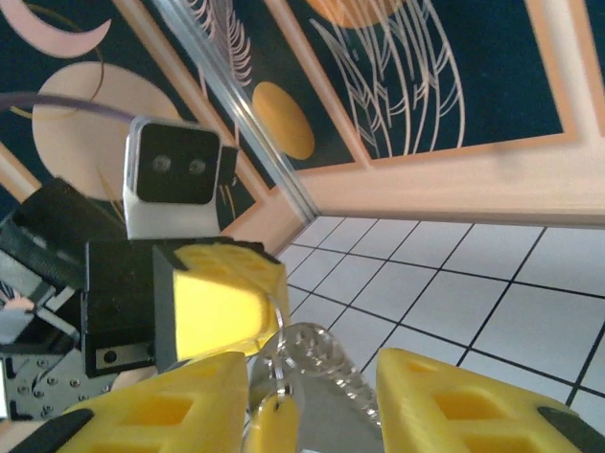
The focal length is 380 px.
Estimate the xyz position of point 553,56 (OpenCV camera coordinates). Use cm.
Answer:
(24.9, -16.8, 37.2)

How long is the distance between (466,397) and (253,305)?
0.08 metres

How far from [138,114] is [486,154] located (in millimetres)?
622

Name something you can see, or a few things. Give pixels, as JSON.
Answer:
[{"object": "small yellow key", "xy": [276, 428]}, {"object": "wire ring", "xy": [281, 325]}]

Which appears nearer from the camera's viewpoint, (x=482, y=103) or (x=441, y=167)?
(x=482, y=103)

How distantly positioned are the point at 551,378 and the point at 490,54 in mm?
334

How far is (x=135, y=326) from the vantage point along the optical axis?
18.4 centimetres

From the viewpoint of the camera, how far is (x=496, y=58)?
41.1 cm

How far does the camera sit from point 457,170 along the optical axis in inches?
21.69

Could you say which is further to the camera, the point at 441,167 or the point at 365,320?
the point at 441,167

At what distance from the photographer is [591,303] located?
14.26 inches

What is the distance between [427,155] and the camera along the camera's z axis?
0.57 m

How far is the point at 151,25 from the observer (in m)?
0.74

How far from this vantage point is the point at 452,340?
41.6 centimetres

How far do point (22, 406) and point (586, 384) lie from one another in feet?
1.39

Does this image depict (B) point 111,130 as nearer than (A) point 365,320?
No

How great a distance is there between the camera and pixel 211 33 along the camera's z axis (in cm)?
74.7

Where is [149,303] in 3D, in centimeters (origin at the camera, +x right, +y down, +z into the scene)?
(-7.6, 3.8, 18.8)
